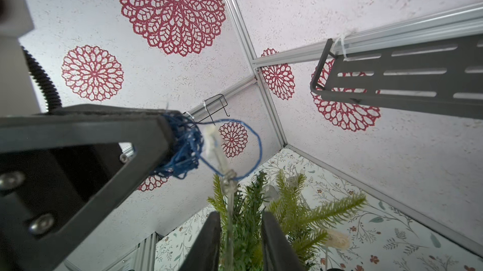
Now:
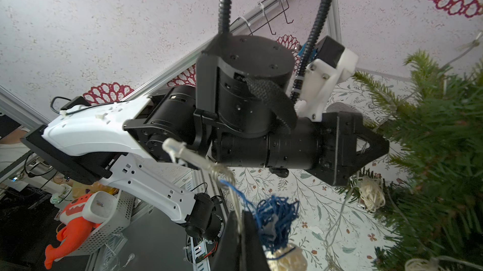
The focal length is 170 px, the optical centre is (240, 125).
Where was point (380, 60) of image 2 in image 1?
[307, 146]
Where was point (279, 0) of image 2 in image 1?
[219, 99]
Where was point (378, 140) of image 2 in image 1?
moved
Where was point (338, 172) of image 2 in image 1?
moved
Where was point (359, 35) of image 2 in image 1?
[290, 124]
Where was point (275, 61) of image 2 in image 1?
moved
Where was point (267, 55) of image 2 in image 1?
moved
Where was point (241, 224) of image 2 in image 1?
on the gripper
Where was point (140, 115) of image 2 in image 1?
moved
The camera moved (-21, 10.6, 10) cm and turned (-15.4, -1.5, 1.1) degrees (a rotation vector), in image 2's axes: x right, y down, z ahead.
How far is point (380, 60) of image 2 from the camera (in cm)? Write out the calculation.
Match in image 1: (307, 146)
Lens distortion: small
Without the rotation = (307, 146) rotated by (15.4, 1.5, -1.1) degrees = (312, 99)
Disparity in x = 312 - 380 = -68 px
Pixels from centre = 312 - 240 = 72 px
Depth = (focal length * move right - pixels from centre * move ahead) / disparity = (170 * (-21) - 72 * 10) / (-68) = (-3570 - 720) / (-68) = -4290 / (-68) = 63.1 cm
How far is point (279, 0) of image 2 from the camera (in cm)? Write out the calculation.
Match in image 1: (219, 99)
Lens distortion: small, but non-square pixels can throw off triangulation
Estimated depth ~ 58.6 cm
